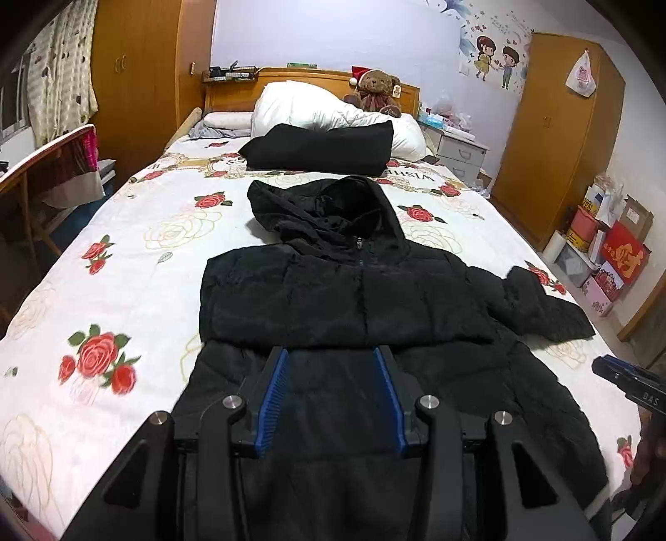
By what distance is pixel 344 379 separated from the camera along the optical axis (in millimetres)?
255

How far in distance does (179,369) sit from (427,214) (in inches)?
27.97

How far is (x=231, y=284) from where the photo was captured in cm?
31.6

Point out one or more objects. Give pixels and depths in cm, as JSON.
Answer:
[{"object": "jacket", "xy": [354, 299], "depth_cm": 32.7}]

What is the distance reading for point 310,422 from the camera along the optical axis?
0.206m

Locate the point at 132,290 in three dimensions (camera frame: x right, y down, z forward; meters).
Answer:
(-0.347, 0.008, 0.355)

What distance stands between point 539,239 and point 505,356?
1891 millimetres

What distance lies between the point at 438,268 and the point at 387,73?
1660 mm

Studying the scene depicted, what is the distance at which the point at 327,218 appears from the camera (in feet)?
1.606

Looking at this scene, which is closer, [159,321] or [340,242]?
[159,321]

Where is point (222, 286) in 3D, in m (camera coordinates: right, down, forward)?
(-0.138, 0.001, 0.313)

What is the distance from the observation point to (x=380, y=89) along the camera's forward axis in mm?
1175

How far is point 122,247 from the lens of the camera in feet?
1.436

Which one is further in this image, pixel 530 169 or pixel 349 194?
pixel 530 169

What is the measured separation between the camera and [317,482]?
0.160 meters

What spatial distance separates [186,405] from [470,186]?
1740 millimetres

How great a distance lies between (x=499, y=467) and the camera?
43mm

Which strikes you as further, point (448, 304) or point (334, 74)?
point (334, 74)
